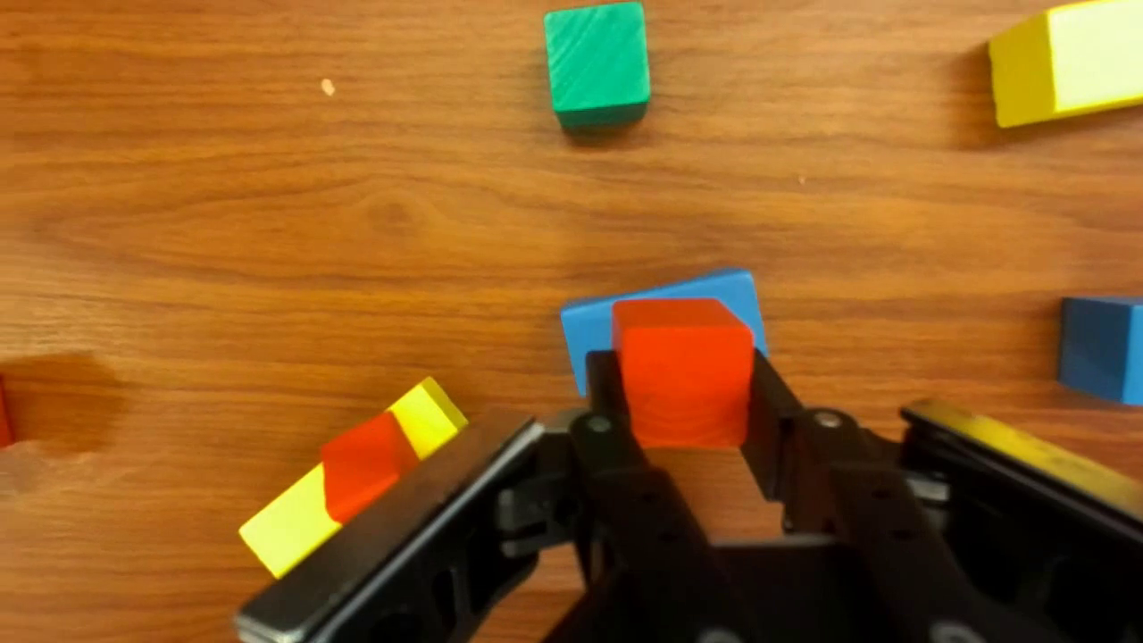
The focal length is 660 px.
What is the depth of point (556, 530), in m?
0.121
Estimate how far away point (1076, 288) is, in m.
0.211
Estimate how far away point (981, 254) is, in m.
0.212
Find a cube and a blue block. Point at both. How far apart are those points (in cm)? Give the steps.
Cube: at (596, 34), depth ~ 18.3 cm
Blue block: at (1101, 333), depth ~ 19.5 cm
Offset across the image ~ 17.2 cm
Depth offset = 19.5 - 18.3 = 1.2 cm
Distance = sqrt(offset across the image**2 + depth offset**2) = sqrt(17.2**2 + 1.2**2) = 17.2 cm
